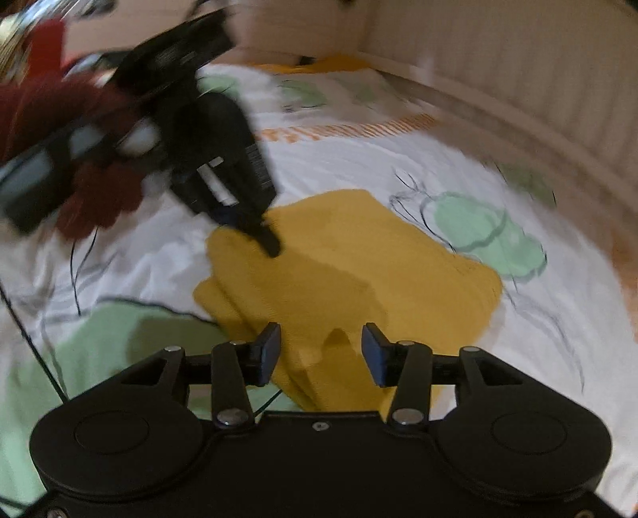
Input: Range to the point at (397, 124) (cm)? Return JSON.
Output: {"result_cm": 86.9}
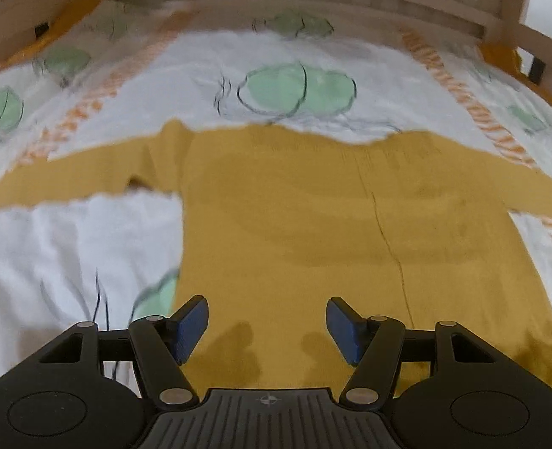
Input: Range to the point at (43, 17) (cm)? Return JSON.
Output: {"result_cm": 75.8}
